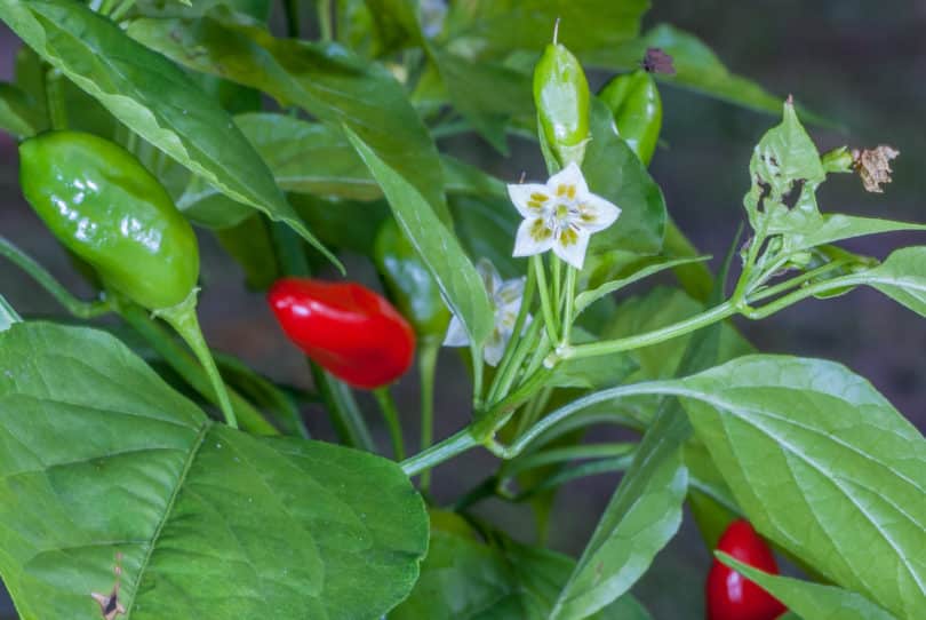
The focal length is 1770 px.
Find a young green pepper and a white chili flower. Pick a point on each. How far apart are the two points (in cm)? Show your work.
Young green pepper: pixel (120, 229), depth ≈ 32.3 cm
White chili flower: pixel (559, 215), depth ≈ 30.5 cm
Gap across the image ≈ 7.9 cm
Depth gap = 32.3 - 30.5 = 1.8 cm
Straight-line distance = √(gap across the image² + depth gap²) = √(7.9² + 1.8²) = 8.1 cm
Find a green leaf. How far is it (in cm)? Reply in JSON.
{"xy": [309, 86], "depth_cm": 36.3}
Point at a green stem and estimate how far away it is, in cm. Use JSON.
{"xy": [648, 336], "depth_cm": 30.2}
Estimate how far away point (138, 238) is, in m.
0.324
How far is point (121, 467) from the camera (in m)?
0.294
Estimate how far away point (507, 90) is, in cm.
39.6
